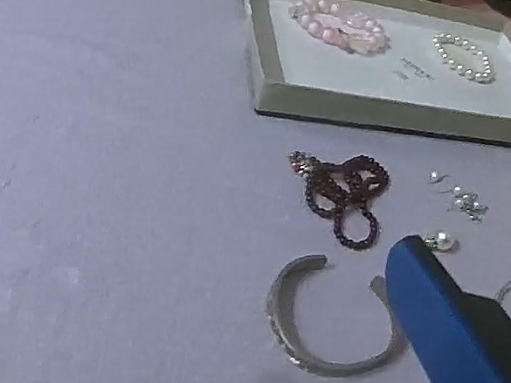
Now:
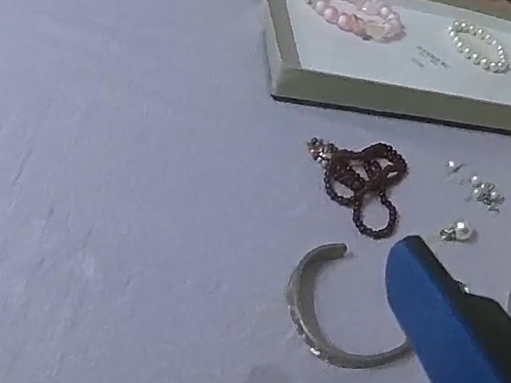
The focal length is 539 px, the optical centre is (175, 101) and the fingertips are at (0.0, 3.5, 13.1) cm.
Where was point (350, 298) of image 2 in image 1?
[332, 308]
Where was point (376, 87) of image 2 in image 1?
[360, 100]
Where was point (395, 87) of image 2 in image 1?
[378, 100]
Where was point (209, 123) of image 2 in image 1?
[193, 137]
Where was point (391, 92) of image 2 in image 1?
[375, 105]
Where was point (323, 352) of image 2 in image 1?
[303, 362]
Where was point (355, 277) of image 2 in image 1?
[337, 287]
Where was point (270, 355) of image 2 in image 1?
[256, 362]
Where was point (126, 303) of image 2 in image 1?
[111, 311]
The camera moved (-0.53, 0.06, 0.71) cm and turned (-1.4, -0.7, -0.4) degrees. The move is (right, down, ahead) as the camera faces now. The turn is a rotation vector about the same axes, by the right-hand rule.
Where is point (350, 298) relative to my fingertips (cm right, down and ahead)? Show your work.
Match in image 1: (332, 308)
Lens distortion: too large to triangulate
Depth ≈ 23.2 cm
Right of the camera ≈ 8.3 cm
Down from the camera ≈ 9.3 cm
From the fingertips = (right, down, depth) - fingertips = (8.3, 9.3, 23.2) - (0.0, 3.5, 13.1) = (8.3, 5.8, 10.1) cm
Between the fingers? no
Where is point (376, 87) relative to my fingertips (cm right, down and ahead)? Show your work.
Match in image 1: (360, 100)
Lens distortion: small
Corrected for the turn = (360, 100) rotated by (1.4, 0.7, 0.4) degrees = (368, 88)
Parallax in x = 368 - 376 = -8 px, too small to triangulate
Depth ≈ 33.2 cm
Right of the camera ≈ 13.1 cm
Down from the camera ≈ -0.9 cm
From the fingertips = (right, down, depth) - fingertips = (13.1, -0.9, 33.2) - (0.0, 3.5, 13.1) = (13.1, -4.4, 20.1) cm
Between the fingers? no
